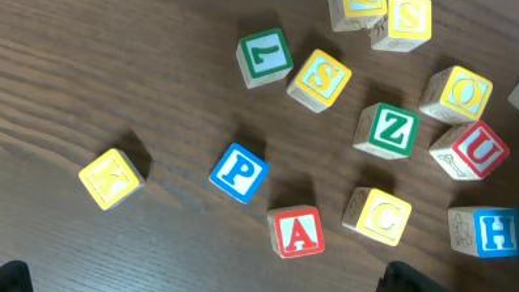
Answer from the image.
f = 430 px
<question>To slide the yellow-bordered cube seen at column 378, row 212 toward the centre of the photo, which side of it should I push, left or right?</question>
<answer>right</answer>
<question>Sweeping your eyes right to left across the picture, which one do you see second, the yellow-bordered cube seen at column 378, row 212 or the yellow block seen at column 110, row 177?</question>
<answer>the yellow block</answer>
